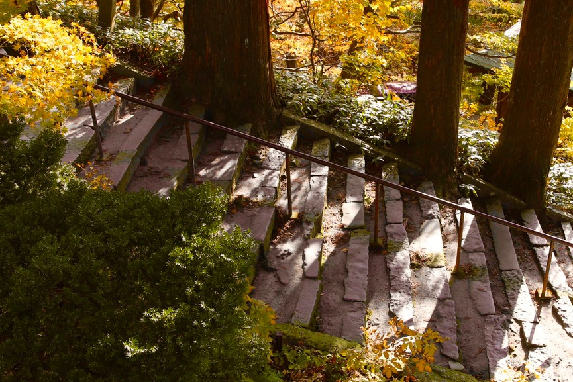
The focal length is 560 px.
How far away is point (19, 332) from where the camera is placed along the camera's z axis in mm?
2278

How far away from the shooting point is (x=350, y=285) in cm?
500

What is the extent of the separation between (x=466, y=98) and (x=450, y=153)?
22.2 ft

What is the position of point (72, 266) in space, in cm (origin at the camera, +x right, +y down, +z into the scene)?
(-88, 32, 249)

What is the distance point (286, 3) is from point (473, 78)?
5.02 metres

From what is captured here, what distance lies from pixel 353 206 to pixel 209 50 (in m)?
2.35

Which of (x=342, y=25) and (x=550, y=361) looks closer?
(x=550, y=361)

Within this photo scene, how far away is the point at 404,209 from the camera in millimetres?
6647

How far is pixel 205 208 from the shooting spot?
3012 mm

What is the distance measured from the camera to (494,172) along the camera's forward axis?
7.43 meters

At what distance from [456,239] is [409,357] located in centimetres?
286

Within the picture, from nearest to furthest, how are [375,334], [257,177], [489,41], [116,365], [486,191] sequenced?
[116,365], [375,334], [257,177], [486,191], [489,41]

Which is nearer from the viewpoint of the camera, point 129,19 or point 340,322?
point 340,322

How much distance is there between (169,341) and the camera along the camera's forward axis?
230 cm

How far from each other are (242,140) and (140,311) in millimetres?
4189

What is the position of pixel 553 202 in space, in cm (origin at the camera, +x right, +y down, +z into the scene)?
(380, 16, 760)

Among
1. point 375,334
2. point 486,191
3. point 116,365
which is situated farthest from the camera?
point 486,191

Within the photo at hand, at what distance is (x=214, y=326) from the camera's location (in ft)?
8.01

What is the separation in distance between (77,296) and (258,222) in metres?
2.96

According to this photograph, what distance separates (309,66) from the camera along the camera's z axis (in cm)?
908

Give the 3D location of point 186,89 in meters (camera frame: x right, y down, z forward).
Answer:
(-1.12, -1.16, 6.69)

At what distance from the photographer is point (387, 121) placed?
7574 mm

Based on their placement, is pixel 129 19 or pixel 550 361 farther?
pixel 129 19
